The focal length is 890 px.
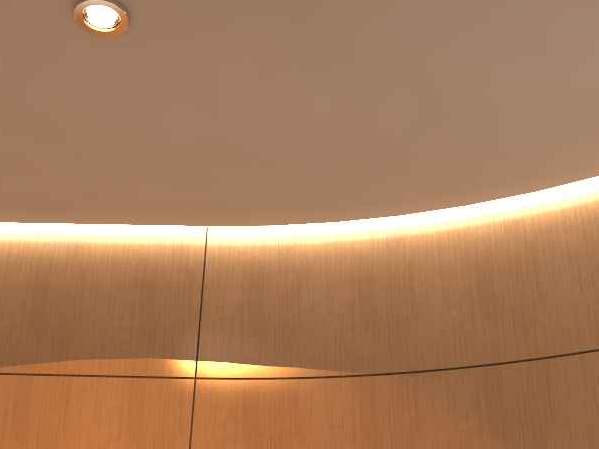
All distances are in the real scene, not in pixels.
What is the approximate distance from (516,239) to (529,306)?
12.7 inches

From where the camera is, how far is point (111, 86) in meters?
3.24

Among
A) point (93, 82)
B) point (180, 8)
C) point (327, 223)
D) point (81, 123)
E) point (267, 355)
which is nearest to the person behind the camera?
point (180, 8)

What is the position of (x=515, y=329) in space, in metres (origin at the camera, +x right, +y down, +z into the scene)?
(0.89, 0.44, 3.66)

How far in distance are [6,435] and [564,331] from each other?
2378mm

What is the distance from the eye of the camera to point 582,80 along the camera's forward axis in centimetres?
315

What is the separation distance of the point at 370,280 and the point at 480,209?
0.59 metres

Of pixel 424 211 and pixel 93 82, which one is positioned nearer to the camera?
pixel 93 82

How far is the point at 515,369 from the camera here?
11.8ft

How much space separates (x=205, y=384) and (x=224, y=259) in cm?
62

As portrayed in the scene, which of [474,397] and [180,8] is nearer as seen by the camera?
[180,8]

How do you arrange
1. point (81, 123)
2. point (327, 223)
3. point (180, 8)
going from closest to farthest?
1. point (180, 8)
2. point (81, 123)
3. point (327, 223)

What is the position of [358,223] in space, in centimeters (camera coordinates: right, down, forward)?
(28, 0, 415)

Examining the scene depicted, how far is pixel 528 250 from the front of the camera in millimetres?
3800

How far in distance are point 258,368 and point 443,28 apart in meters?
1.71

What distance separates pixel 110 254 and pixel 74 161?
2.10 ft

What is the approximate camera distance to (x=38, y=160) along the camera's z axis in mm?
3678

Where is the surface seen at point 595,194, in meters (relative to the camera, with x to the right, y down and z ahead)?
(1.25, -0.12, 3.77)

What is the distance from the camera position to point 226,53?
10.1ft

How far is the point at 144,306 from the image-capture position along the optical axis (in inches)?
159

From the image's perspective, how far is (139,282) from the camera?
13.5 ft

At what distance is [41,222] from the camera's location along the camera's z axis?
4140 millimetres

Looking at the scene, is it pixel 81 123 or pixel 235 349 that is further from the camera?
pixel 235 349
